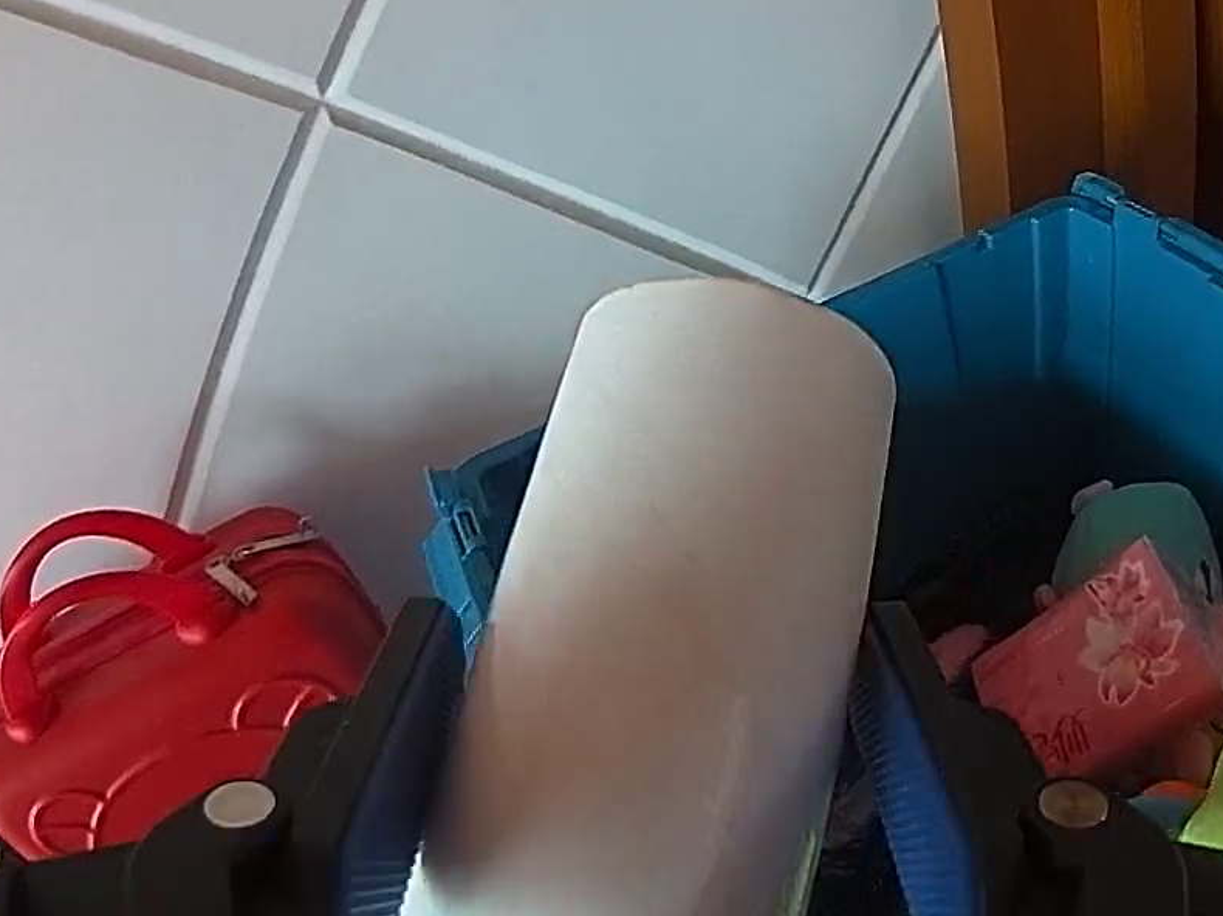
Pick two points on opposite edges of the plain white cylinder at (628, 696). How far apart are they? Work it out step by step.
True span ≈ 4.1 cm
Opposite edges: (479, 651), (835, 759)
Span in pixels = √((835 - 479)² + (759 - 651)²) = 372 px
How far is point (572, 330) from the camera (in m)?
0.688
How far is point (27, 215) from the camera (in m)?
0.475
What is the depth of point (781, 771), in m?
0.092
